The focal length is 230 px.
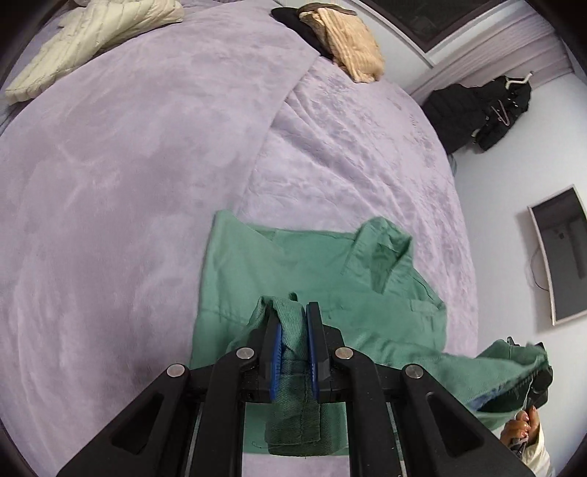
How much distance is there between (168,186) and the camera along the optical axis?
0.22 meters

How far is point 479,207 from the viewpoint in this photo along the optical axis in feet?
3.83

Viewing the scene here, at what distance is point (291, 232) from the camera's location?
1.012 ft

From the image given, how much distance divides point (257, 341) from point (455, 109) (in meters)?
1.78

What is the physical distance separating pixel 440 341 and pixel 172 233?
554mm

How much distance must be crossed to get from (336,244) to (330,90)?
503 mm

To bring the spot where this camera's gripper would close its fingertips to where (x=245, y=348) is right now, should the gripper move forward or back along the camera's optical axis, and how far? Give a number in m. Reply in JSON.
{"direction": "back", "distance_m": 0.053}

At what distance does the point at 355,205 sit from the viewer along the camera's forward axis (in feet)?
1.31

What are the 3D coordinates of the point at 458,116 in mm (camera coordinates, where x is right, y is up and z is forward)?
(1126, 912, 1047)

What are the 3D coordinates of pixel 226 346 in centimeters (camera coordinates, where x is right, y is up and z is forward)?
(-7.3, -10.4, 21.3)

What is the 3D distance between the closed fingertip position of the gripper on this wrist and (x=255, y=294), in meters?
0.13

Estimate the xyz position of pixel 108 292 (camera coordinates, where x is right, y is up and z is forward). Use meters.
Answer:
(-0.185, -0.044, 0.160)

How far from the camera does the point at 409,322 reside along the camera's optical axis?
1.200ft

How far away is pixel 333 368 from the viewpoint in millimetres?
73

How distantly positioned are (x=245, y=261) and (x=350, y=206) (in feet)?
0.75

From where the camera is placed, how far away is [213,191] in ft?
0.83

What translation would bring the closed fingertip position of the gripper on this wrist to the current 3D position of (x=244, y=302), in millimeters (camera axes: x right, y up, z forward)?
(-57, -26, 110)

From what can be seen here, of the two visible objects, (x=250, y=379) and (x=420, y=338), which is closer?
(x=250, y=379)

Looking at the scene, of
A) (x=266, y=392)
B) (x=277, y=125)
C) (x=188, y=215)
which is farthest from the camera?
(x=277, y=125)

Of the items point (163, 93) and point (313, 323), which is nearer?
point (313, 323)

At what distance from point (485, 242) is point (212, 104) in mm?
1585

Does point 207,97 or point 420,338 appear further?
point 420,338

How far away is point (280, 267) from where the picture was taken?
0.28 meters

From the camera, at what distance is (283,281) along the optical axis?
10.98 inches

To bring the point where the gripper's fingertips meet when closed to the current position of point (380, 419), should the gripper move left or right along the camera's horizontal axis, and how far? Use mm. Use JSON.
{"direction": "right", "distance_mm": 23}

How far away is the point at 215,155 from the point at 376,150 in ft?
1.41

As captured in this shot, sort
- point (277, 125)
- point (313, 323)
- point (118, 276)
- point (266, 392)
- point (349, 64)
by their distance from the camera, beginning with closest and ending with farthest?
point (266, 392) < point (313, 323) < point (118, 276) < point (277, 125) < point (349, 64)
